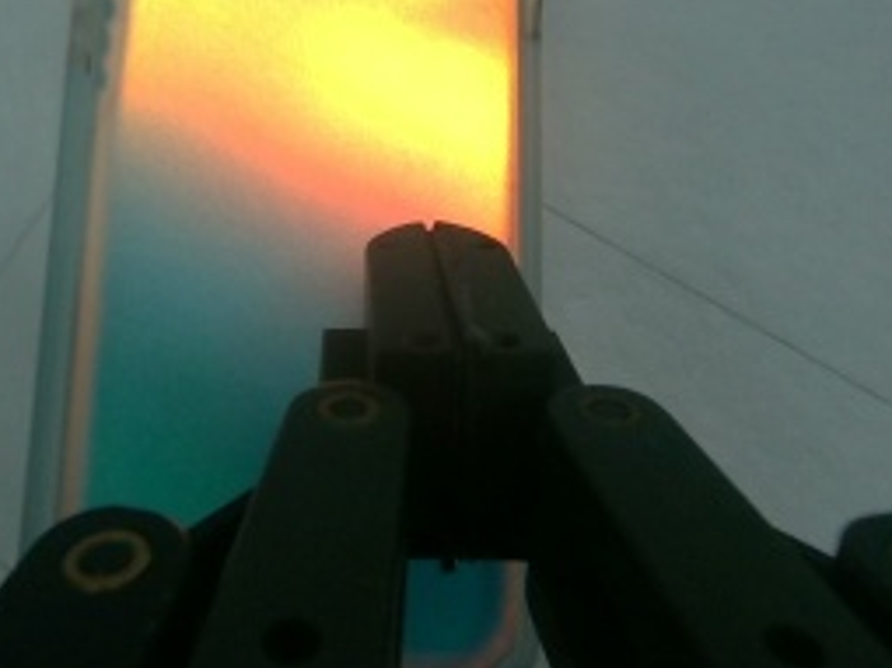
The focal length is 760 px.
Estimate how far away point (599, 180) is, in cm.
12.1
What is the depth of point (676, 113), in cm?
12.1
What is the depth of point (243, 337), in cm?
12.1
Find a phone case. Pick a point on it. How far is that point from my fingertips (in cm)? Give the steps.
Where the fingertips would meet: pixel (419, 295), depth ~ 11.2 cm
Phone case: pixel (302, 113), depth ~ 12.6 cm
Ahead = object depth - fingertip depth = 12.6 - 11.2 = 1.4 cm
Right of the fingertips ~ -1.8 cm
Down from the fingertips ~ -2.9 cm
Total distance = sqrt(ahead**2 + right**2 + down**2) = sqrt(1.4**2 + (-1.8)**2 + (-2.9)**2) = 3.7 cm
